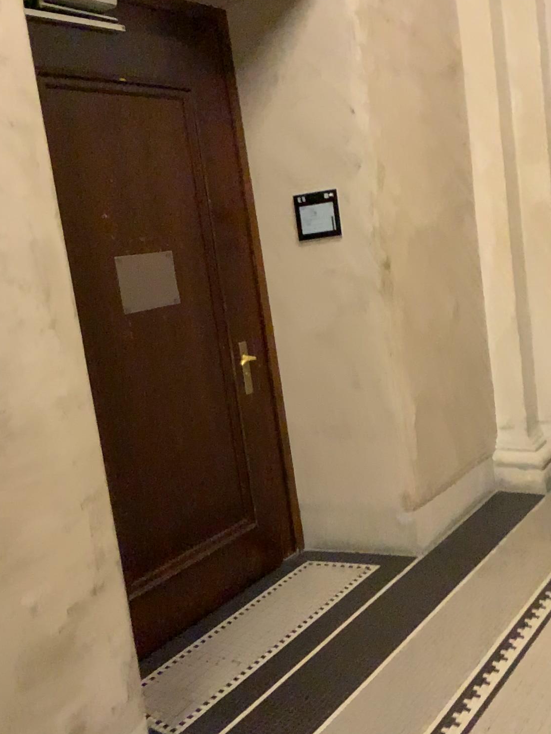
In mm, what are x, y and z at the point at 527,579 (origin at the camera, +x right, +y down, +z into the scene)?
(1036, 872, 3249)

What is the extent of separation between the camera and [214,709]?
264 cm

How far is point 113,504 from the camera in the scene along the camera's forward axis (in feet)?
9.62

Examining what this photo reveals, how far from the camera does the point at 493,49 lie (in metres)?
4.11

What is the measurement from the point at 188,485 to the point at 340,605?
793mm

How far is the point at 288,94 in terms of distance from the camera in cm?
348

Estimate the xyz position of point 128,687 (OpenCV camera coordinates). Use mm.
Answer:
(-417, 907, 2260)

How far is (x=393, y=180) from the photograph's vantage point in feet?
11.7

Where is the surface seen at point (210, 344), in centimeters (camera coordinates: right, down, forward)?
(-28, -10, 343)

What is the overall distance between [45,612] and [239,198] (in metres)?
2.16

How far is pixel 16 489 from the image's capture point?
196 centimetres

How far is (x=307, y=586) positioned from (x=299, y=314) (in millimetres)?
1219

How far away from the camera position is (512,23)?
162 inches

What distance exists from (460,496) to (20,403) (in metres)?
2.68

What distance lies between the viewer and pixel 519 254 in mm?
4283

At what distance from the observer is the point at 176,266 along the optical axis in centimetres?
325

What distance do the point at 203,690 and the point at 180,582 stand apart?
537 millimetres

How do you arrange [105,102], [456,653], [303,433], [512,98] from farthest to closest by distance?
[512,98]
[303,433]
[105,102]
[456,653]

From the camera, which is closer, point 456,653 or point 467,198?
point 456,653

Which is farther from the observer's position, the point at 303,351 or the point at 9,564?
the point at 303,351

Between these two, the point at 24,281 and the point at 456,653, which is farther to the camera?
the point at 456,653

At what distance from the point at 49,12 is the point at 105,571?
1879mm

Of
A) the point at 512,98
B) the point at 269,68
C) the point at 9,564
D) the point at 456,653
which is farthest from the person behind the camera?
the point at 512,98
